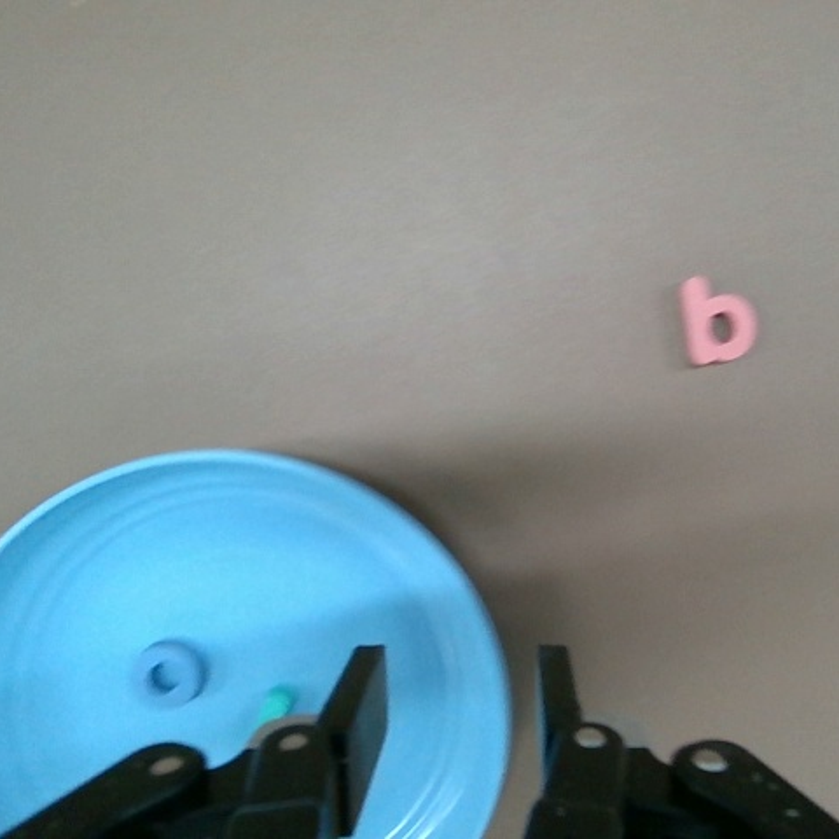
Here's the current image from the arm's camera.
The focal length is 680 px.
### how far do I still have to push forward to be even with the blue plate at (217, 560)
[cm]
That'd be 8.5 cm.

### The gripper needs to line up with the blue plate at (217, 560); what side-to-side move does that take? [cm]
9.5 cm to the left or so.

